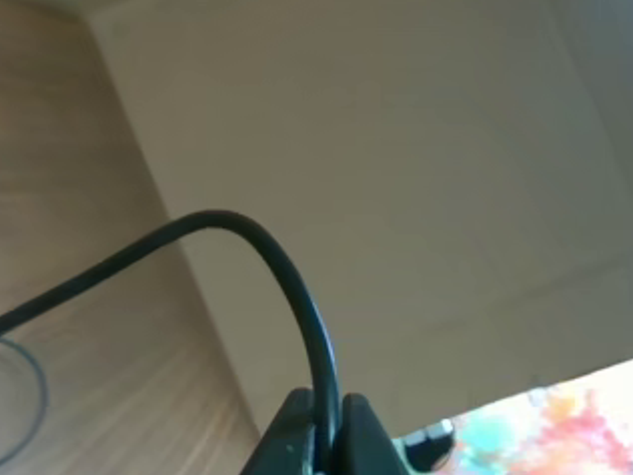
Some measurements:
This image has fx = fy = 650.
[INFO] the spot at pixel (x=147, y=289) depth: 86.5 cm.
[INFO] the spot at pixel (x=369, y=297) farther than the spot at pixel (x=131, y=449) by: 25.3 cm.
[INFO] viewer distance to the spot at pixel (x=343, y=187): 94.2 cm.
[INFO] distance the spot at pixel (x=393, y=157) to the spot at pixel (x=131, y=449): 50.4 cm.
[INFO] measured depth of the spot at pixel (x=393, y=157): 92.2 cm.
